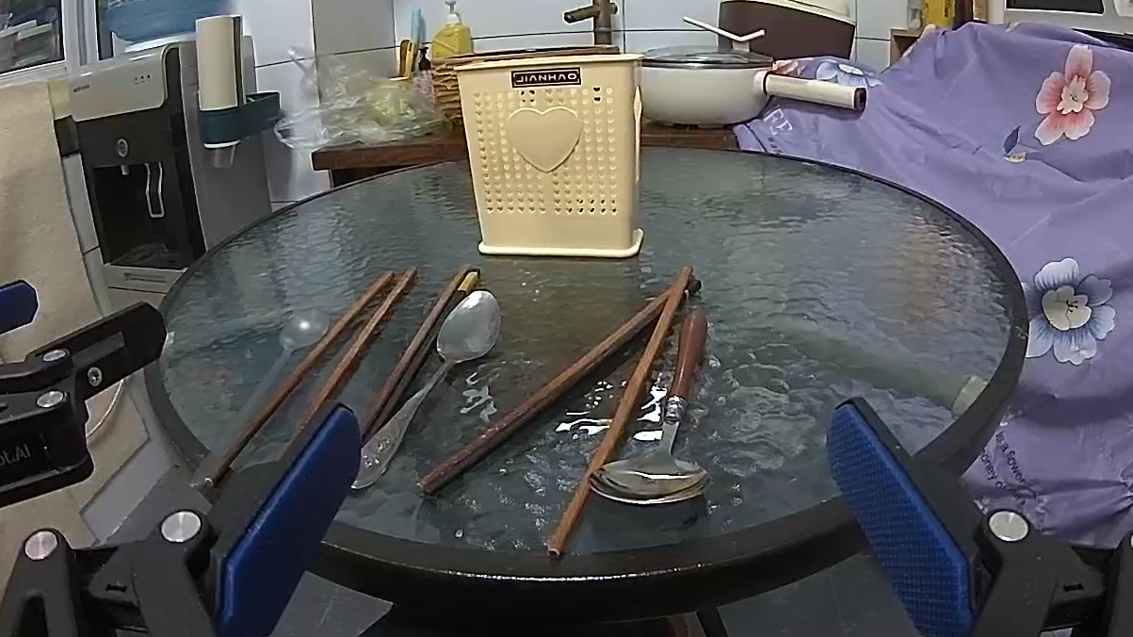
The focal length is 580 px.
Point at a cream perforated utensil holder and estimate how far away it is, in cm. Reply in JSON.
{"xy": [551, 126], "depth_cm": 43.3}
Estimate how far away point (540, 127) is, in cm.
43.5
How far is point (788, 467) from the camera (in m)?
0.227
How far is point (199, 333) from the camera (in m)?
0.354
